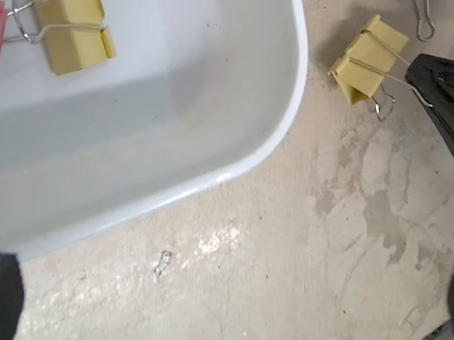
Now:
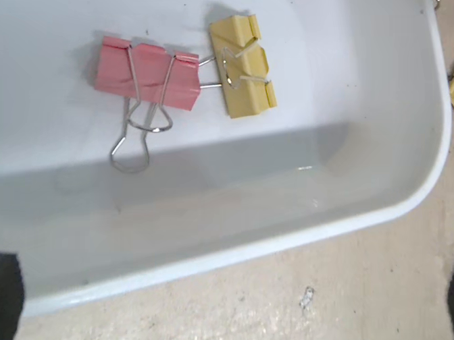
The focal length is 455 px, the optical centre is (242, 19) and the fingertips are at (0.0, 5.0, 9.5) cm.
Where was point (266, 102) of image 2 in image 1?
[102, 53]
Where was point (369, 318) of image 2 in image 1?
[235, 270]
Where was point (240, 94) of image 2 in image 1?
[64, 45]
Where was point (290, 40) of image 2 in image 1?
out of view
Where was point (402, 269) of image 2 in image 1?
[272, 214]
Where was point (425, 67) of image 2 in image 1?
out of view
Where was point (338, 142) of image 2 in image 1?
[196, 90]
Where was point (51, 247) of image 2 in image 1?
out of view
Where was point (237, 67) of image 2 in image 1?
[52, 14]
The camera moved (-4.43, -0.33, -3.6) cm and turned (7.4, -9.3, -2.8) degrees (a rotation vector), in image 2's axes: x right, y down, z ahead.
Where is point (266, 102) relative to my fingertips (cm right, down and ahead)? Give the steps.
Same point in image 1: (102, 53)
Lens distortion: small
With the camera's turn undone = (102, 53) rotated by (-7.4, 9.3, 2.8) degrees = (175, 106)
Disparity in x = 175 - 266 = -91 px
Pixels from centre = 175 - 242 = -67 px
Depth = (focal length * move right - pixels from centre * move ahead) / disparity = (455 * (-4.43) - (-67) * (-3.6)) / (-91) = (-2015.65 - 241.2) / (-91) = -2256.85 / (-91) = 24.8 cm
Right of the camera ~ 1.3 cm
Down from the camera ~ 4.3 cm
Offset = (right, down, depth) - fingertips = (1.3, 4.3, 24.8) - (0.0, 5.0, 9.5) = (1.3, -0.7, 15.3) cm
If I closed now, would that point be between the fingertips? no
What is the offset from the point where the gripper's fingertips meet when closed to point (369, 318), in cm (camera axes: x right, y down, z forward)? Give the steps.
Same point in image 1: (235, 270)
Lens distortion: small
With the camera's turn undone = (235, 270) rotated by (-7.4, 9.3, 2.8) degrees = (297, 357)
Disparity in x = 297 - 369 = -72 px
Pixels from centre = 297 - 242 = 55 px
Depth = (focal length * move right - pixels from centre * move ahead) / disparity = (455 * (-4.43) - 55 * (-3.6)) / (-72) = (-2015.65 - (-198)) / (-72) = -1817.65 / (-72) = 25.2 cm
Right of the camera ~ 7.1 cm
Down from the camera ~ 15.5 cm
Offset = (right, down, depth) - fingertips = (7.1, 15.5, 25.2) - (0.0, 5.0, 9.5) = (7.1, 10.5, 15.7) cm
If I closed now, would that point be between the fingertips? no
